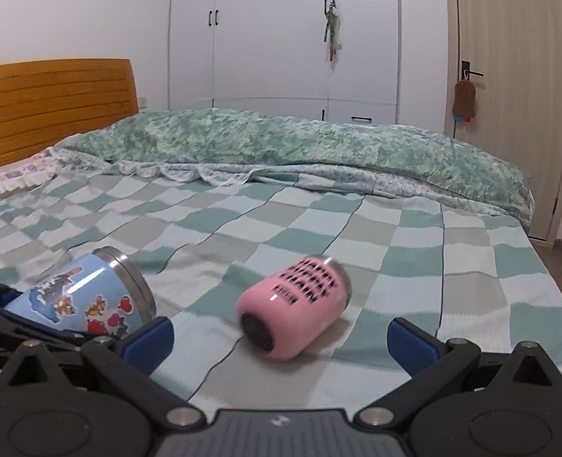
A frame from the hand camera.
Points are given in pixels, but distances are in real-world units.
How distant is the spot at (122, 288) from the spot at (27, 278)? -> 0.374m
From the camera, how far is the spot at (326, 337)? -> 0.337m
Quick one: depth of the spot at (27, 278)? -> 0.414m
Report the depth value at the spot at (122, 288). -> 0.203m
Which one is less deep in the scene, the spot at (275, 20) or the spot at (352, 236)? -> the spot at (352, 236)
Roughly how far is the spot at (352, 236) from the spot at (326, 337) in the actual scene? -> 0.284m
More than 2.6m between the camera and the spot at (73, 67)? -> no
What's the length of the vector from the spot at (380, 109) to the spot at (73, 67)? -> 1.848m
